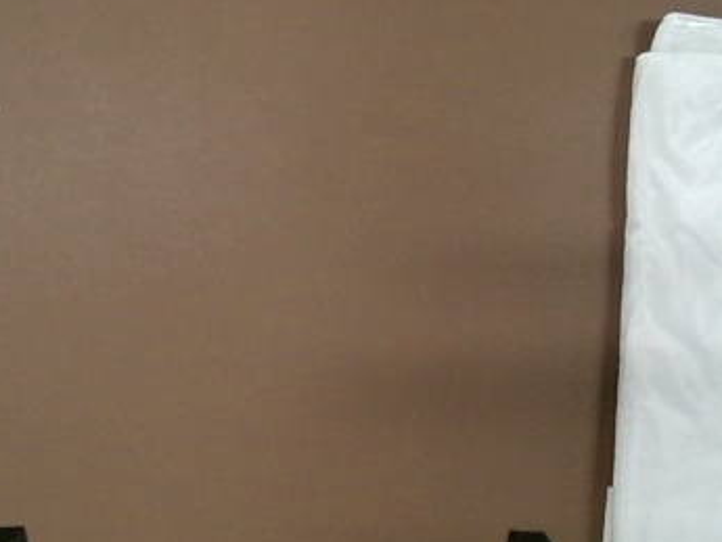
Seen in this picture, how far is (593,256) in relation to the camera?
578 millimetres

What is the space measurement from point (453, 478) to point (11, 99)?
0.41 metres

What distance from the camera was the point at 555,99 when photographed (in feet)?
1.87

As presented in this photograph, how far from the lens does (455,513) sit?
1.928 ft

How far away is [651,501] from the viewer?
0.58 meters

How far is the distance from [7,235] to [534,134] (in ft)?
1.23

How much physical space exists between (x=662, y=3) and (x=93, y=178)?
41.2 cm

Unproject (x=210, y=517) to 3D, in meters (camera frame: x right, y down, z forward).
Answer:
(-0.109, 0.179, 0.580)

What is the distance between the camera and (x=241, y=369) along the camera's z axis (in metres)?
0.57

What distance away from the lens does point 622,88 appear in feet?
1.87

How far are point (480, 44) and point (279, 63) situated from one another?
0.14m

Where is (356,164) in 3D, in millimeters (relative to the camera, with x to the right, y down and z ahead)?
(-4, -74, 567)

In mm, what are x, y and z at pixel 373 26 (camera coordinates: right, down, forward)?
(8, -168, 560)

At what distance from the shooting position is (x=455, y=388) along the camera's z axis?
0.58 meters

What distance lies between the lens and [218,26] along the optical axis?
55.5 centimetres

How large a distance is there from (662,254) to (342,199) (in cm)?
22.4

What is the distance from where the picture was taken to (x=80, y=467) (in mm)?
573

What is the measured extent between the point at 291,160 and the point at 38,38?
194 millimetres
